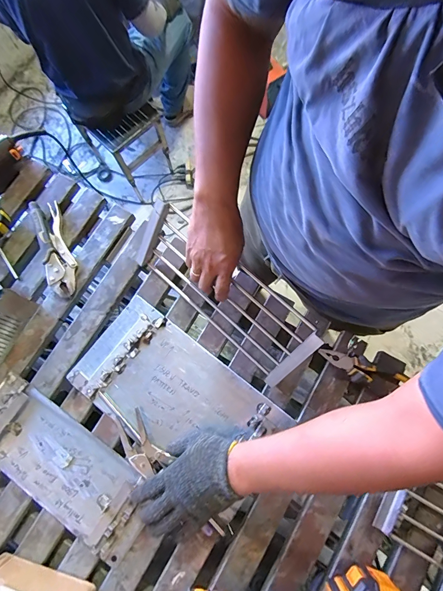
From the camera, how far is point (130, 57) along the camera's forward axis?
41.92 inches

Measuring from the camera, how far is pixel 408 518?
52.5 cm

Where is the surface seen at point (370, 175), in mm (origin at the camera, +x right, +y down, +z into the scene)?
(133, -107, 286)

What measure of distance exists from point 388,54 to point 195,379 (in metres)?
0.516

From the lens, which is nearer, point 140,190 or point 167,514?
point 167,514

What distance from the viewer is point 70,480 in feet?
1.818

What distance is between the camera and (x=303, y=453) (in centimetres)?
39.2

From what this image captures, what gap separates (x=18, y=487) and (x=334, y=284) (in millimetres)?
619

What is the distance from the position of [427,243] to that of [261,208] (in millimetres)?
213

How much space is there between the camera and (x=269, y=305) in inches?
24.32

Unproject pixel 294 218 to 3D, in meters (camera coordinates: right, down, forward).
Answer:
(0.087, -0.092, 0.384)

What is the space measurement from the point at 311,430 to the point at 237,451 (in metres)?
0.119

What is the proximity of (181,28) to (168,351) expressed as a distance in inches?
50.90

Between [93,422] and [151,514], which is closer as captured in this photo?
[151,514]

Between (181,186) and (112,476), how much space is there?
4.463 ft

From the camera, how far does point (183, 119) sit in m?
1.678

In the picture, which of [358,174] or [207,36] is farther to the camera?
[207,36]

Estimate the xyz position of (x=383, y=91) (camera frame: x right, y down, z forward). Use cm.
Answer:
(11.7, -14.8, 23.2)

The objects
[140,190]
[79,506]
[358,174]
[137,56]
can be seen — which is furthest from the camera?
[140,190]

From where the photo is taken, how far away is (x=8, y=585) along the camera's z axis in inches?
18.31

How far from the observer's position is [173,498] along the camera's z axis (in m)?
0.465

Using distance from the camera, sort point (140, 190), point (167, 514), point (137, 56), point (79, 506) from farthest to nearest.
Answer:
point (140, 190), point (137, 56), point (79, 506), point (167, 514)

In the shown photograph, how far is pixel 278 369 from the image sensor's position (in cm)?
54.5
